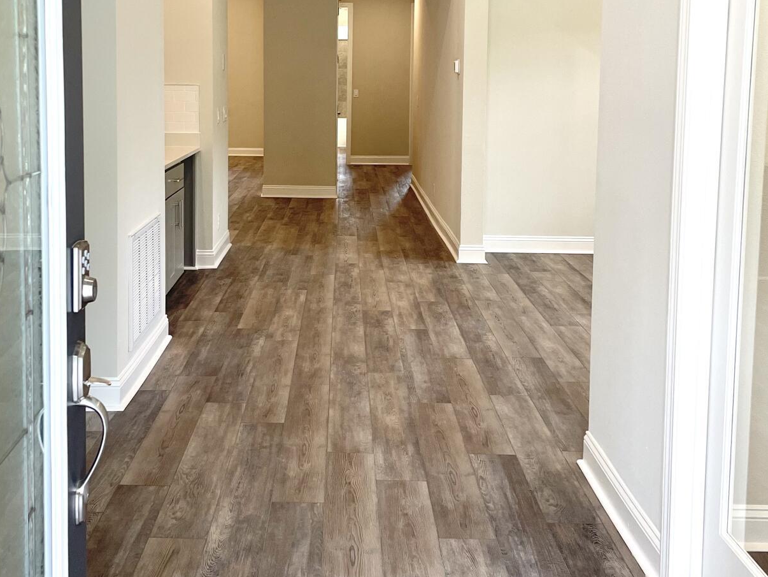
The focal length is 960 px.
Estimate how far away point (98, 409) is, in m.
1.610
